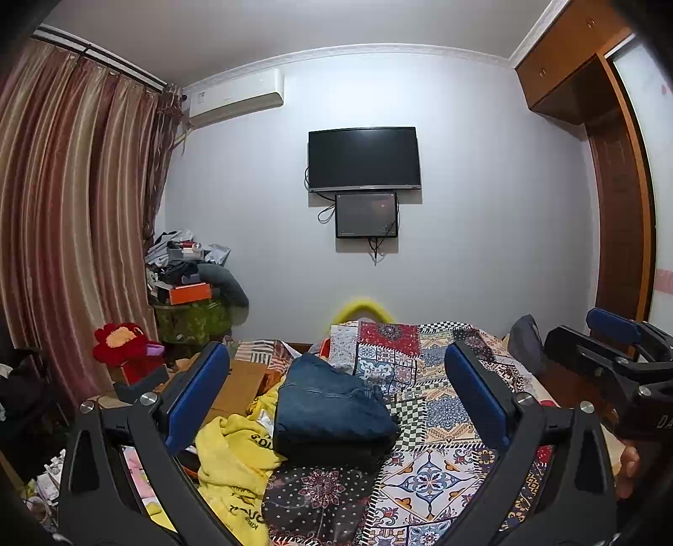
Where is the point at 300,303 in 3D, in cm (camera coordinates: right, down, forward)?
(-25.9, 23.1, 182.7)

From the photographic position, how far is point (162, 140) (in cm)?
162.7

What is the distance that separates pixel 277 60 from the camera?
1.564 metres

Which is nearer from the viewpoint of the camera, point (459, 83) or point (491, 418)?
point (491, 418)

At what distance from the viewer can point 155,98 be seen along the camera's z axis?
1.435 m

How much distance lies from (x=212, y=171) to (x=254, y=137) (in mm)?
439

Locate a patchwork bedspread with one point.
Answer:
[429,483]

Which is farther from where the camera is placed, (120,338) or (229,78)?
(229,78)

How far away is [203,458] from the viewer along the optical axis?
39.8 cm

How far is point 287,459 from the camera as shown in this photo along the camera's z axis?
0.436 m

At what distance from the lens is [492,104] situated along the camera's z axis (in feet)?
4.678

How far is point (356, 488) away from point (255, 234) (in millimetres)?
1718

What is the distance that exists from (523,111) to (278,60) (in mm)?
2067

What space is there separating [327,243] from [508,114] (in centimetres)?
180.2

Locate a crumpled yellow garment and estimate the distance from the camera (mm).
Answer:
(236, 458), 394 mm

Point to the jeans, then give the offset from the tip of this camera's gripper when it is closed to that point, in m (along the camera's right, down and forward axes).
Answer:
(332,403), offset (-0.009, 0.250, 0.369)

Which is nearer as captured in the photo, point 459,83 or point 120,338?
point 120,338

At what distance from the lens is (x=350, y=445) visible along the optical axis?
416mm

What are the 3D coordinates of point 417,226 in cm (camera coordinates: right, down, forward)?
(53.3, -29.5, 164.5)

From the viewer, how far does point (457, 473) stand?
330 mm
